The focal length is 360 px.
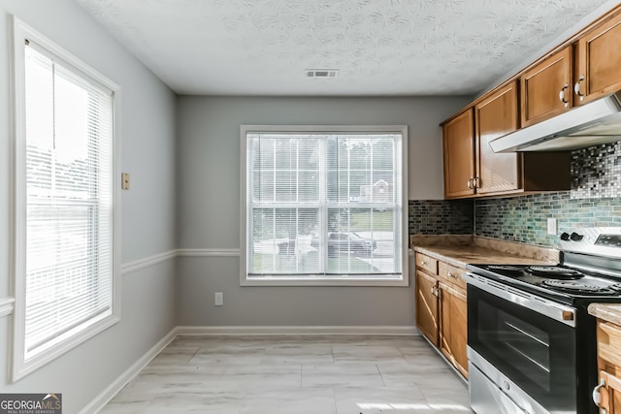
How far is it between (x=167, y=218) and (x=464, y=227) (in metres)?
2.83

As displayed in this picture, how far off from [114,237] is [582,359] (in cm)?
255

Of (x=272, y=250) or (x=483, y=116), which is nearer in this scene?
(x=483, y=116)

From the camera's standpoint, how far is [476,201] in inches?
140

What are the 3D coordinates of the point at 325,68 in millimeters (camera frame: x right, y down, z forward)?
(117, -1079, 2822)

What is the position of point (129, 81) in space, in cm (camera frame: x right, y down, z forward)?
(-130, -90, 261)

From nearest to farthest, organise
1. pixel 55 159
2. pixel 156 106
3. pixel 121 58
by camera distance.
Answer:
pixel 55 159 < pixel 121 58 < pixel 156 106

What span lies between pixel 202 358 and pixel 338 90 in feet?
8.57

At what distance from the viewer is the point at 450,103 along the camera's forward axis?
11.7ft

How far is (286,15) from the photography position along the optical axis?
2070 millimetres

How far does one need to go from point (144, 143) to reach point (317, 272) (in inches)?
76.0

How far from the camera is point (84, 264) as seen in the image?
6.93 ft

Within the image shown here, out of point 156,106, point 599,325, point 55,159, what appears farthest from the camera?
point 156,106

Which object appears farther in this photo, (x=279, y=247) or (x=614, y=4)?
(x=279, y=247)

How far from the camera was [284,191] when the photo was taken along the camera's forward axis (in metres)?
3.55

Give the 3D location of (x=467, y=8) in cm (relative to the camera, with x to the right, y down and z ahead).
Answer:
(86, -110, 200)

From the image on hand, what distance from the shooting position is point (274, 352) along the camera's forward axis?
310cm

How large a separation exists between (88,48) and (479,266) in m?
2.65

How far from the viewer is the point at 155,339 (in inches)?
120

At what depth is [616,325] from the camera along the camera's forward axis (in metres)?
1.24

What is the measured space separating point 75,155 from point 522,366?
2550 millimetres

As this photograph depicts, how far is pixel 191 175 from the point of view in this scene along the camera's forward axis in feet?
11.6

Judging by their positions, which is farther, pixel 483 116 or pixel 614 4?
pixel 483 116
